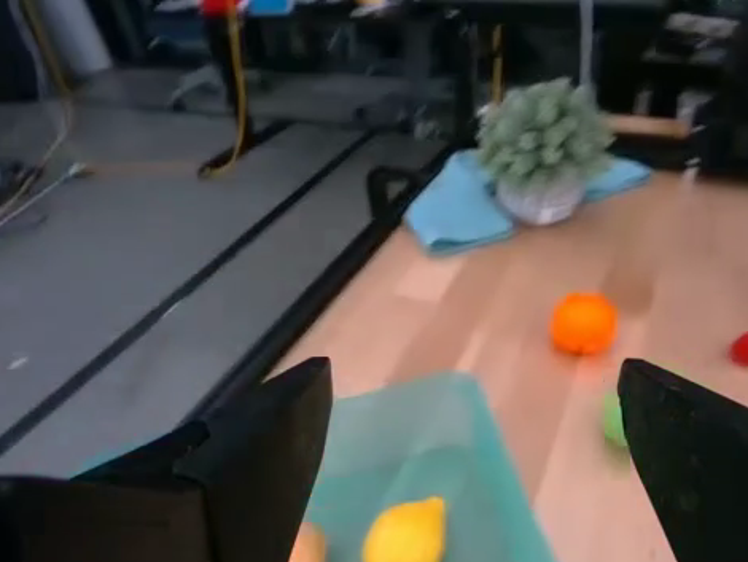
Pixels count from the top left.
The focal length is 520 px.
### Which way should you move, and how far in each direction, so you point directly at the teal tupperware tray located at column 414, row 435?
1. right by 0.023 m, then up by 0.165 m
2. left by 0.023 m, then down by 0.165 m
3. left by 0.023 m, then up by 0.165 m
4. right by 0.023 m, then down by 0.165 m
2

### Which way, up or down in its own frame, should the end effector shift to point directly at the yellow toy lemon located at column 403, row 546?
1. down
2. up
1

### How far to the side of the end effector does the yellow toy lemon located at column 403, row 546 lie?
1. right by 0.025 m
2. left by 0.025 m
2

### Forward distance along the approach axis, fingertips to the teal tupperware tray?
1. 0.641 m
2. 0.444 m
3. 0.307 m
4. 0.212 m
4

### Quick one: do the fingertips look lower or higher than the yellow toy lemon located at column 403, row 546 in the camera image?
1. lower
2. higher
2

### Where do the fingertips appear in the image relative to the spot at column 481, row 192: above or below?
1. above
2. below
2

